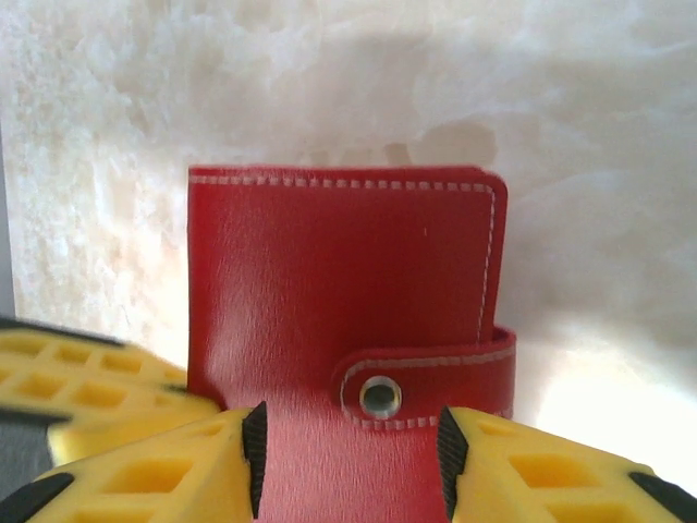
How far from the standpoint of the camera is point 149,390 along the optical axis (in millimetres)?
106

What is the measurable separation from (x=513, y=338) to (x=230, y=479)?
0.075 m

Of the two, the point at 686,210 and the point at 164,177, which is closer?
the point at 686,210

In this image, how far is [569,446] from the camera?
0.230 feet

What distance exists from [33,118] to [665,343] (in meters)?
0.478

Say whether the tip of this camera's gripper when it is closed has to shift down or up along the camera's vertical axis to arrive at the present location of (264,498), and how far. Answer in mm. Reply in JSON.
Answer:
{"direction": "down", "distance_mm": 27}

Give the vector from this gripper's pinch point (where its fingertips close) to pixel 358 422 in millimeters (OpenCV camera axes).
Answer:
(2, 3, 11)

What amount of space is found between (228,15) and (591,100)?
6.44 inches

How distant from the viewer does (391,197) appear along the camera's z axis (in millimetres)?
96

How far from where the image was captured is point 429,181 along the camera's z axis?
0.095m

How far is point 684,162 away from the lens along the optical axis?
100mm

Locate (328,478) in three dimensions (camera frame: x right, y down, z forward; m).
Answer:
(-0.005, 0.055, 0.111)

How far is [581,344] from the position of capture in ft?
0.389

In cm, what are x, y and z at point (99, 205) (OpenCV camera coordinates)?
(-18.2, -4.4, 31.1)

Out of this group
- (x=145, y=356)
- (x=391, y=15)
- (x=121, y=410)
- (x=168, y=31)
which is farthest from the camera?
(x=168, y=31)

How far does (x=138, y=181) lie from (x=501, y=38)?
0.229 m

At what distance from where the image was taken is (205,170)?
0.099 metres

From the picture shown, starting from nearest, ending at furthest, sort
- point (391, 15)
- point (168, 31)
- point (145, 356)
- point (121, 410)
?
point (121, 410), point (145, 356), point (391, 15), point (168, 31)

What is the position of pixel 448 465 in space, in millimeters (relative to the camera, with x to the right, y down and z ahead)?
(20, 40, 85)

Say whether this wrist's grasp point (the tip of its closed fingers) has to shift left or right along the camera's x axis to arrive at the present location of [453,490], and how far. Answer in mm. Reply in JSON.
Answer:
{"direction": "right", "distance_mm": 19}

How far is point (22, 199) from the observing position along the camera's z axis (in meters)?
0.428

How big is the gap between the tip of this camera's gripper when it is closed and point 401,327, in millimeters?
25

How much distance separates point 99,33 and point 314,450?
30.5 centimetres

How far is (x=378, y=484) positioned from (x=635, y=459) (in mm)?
70

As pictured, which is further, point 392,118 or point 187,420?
point 392,118

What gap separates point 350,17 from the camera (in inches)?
6.06

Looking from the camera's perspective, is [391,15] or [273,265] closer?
[273,265]
